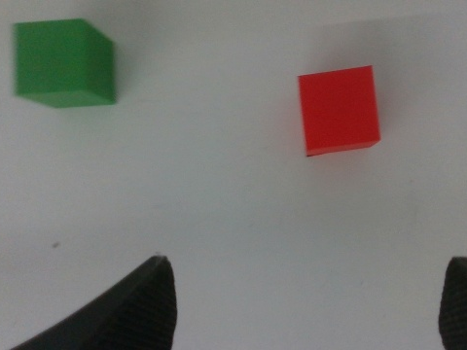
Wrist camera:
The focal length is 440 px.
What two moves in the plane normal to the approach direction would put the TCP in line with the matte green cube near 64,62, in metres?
0.153 to the left, 0.038 up

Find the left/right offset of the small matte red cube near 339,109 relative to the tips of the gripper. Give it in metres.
0.029 to the right

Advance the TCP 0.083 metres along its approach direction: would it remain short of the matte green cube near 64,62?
Yep

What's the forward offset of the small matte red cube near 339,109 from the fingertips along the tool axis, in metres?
0.186

